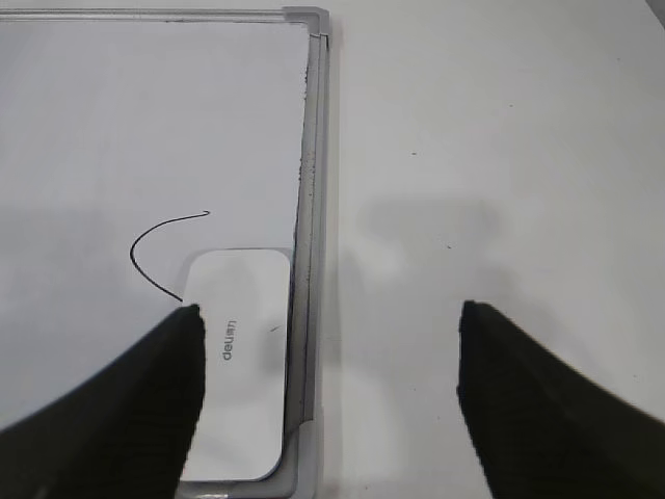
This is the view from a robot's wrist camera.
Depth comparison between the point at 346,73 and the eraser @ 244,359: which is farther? I think the point at 346,73.
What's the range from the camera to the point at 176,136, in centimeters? Maybe 41.5 cm.
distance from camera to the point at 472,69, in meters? Roughly 0.479 m from the viewpoint.
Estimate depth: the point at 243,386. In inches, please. The camera is 10.4 in from the point at 243,386.
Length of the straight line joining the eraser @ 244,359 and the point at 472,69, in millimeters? Roughly 349 mm in a straight line.
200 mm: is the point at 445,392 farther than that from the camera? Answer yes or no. Yes
